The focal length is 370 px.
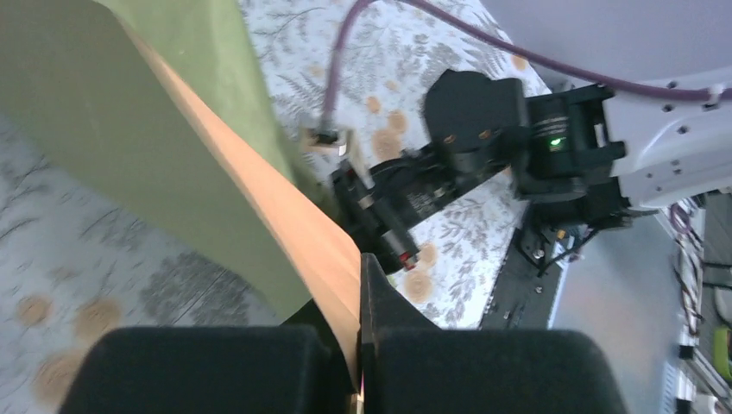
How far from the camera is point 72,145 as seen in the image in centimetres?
27.7

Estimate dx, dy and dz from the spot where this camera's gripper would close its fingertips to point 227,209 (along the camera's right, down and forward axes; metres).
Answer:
(-0.114, -0.020, 0.157)

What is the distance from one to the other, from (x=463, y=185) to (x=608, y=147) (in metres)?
0.11

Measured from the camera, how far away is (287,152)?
0.39 metres

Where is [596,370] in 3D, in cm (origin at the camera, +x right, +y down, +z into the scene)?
(1.9, 1.4, 3.1)

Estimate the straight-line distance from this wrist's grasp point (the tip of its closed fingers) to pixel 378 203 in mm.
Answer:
161

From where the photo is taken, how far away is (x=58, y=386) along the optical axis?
260 mm

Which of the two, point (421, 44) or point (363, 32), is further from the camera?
point (421, 44)

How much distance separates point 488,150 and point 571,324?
1.502ft

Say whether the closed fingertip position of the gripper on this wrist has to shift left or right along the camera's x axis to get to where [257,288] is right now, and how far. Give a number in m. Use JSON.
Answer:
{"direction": "left", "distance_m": 0.100}

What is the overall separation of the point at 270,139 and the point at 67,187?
0.16 m

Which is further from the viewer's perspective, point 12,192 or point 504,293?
point 504,293

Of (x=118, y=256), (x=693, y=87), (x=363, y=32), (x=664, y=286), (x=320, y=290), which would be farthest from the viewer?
(x=664, y=286)

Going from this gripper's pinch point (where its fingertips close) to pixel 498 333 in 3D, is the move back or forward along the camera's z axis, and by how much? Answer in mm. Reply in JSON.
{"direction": "back", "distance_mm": 116}

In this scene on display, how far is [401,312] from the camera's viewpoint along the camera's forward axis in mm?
85

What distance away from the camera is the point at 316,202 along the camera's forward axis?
38.6cm

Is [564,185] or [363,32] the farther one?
[363,32]

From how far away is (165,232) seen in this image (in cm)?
31.6

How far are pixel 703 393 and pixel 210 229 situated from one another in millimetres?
1005

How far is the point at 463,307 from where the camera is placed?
47.2 cm

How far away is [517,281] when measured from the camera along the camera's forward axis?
53.5 centimetres

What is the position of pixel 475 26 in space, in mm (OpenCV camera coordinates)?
(184, -317, 632)

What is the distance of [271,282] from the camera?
340 millimetres

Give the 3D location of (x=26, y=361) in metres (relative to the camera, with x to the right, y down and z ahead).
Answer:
(-0.236, 0.104, 0.255)

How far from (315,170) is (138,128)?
17.2cm

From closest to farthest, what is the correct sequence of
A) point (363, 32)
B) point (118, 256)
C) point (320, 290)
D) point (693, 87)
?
point (320, 290), point (693, 87), point (118, 256), point (363, 32)

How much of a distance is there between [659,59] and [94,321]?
2.881ft
